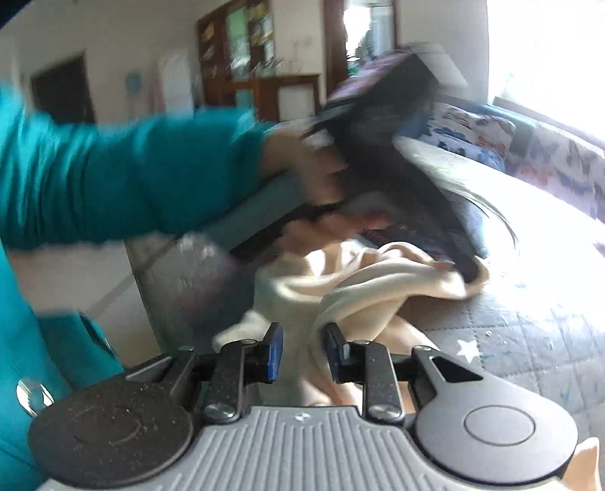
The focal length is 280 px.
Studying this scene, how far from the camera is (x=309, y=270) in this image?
22.5 cm

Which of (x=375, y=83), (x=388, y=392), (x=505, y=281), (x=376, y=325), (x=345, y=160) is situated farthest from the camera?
(x=505, y=281)

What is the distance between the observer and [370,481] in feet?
0.117

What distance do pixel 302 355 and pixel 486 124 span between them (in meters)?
1.918

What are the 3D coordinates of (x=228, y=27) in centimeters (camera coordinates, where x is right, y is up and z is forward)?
(-120.9, 383.6, 327.7)

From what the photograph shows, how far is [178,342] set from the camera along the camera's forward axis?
22.0 cm

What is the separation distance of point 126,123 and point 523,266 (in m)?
4.999

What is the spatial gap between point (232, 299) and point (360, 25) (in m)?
4.566

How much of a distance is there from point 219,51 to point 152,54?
44.83 inches

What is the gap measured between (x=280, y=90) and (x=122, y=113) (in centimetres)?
268.4

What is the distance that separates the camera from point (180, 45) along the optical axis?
11.102ft

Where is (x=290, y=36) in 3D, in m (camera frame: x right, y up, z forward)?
(-0.133, 2.509, 2.390)

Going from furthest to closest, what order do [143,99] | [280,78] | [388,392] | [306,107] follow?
1. [143,99]
2. [306,107]
3. [280,78]
4. [388,392]

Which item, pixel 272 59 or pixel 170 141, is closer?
pixel 170 141

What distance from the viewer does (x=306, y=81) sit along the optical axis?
100.43 inches

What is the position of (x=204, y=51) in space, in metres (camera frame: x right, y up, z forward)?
(-1.713, 3.689, 3.707)

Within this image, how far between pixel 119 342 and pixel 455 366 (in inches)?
10.56

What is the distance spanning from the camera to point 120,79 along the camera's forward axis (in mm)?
3011

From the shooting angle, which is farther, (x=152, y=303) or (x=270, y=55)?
(x=270, y=55)

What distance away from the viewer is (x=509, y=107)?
1.423 metres

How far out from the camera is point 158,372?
0.243 feet

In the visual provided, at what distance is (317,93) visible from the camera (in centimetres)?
259.7

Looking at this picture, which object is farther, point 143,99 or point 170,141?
point 143,99
